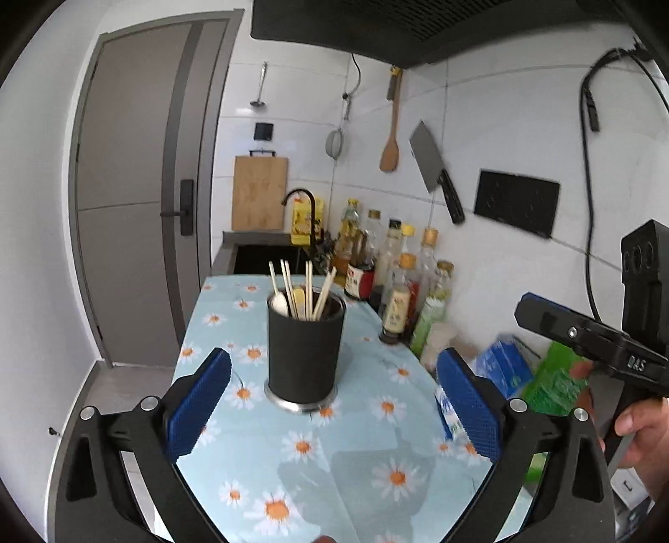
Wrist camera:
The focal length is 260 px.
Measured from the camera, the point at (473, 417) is 7.4 centimetres away.
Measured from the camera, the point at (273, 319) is 31.5 centimetres away.
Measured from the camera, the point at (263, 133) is 104.7 centimetres away.
